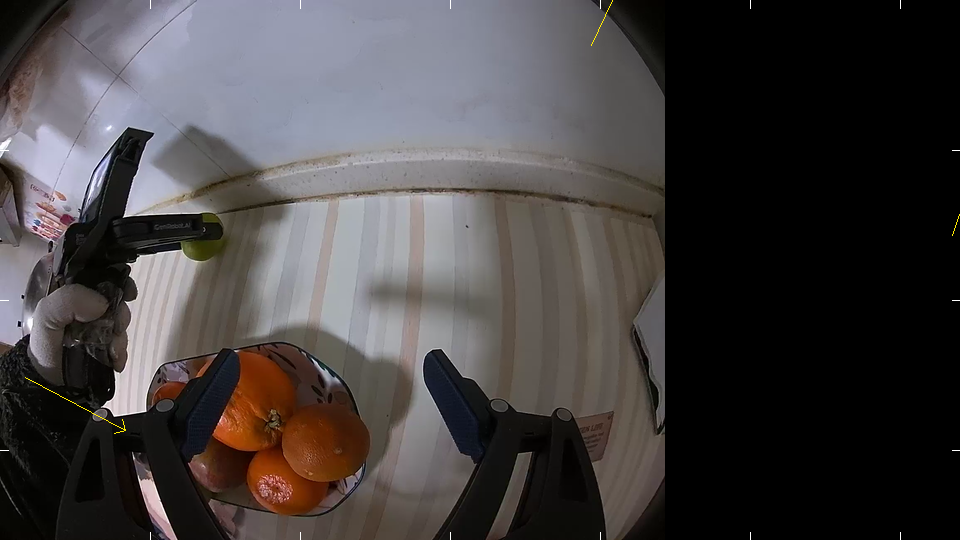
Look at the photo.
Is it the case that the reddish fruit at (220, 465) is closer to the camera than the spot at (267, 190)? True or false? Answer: True.
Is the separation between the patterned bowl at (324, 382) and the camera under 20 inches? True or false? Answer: True.
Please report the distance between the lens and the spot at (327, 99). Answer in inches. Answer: 6.2
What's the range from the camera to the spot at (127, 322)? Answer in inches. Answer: 6.4
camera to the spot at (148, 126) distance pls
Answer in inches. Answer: 6.8
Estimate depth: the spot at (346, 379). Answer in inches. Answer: 7.8
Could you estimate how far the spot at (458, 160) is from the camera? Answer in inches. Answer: 7.1
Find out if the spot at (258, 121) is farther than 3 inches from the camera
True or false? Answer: True.
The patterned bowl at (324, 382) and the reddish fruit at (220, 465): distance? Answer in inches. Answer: 4.3
